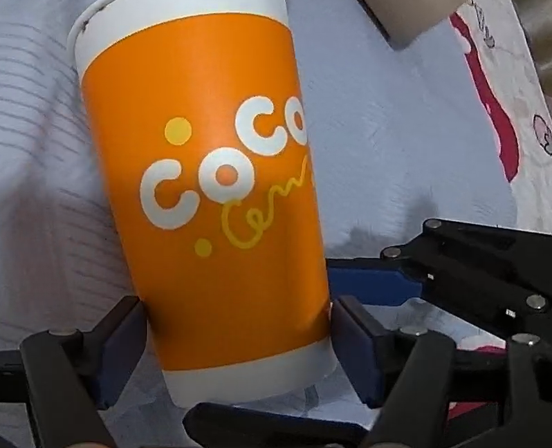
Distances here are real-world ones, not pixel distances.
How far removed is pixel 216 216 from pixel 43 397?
67mm

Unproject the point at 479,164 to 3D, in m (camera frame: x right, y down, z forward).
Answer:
(0.193, -0.053, 0.461)

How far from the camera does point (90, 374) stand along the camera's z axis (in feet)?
0.315

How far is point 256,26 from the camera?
5.09 inches

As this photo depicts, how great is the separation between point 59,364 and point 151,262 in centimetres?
5.5

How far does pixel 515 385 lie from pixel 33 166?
174 millimetres

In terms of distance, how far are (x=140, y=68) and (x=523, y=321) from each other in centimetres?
15.0

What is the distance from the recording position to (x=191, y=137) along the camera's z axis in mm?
126

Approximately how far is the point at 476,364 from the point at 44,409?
7.8cm

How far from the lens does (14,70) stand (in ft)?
0.589

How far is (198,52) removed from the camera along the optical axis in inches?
4.82

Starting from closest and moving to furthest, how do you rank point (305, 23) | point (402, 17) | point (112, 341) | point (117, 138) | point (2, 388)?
point (2, 388)
point (112, 341)
point (117, 138)
point (305, 23)
point (402, 17)

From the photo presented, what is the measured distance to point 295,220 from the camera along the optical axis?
13.8 centimetres

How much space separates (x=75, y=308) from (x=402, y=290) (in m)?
0.124

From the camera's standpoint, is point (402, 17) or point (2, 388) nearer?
point (2, 388)

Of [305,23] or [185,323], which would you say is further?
[305,23]

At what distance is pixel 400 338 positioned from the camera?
4.28 inches

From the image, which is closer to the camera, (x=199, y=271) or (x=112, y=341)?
(x=112, y=341)

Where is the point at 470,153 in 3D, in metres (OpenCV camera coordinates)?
(0.180, -0.062, 0.452)

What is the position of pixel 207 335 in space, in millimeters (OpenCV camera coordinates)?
(-18, 30, 136)

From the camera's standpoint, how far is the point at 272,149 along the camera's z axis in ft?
0.436

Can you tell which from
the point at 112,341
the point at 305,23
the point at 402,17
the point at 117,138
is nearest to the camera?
the point at 112,341

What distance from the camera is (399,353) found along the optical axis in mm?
107
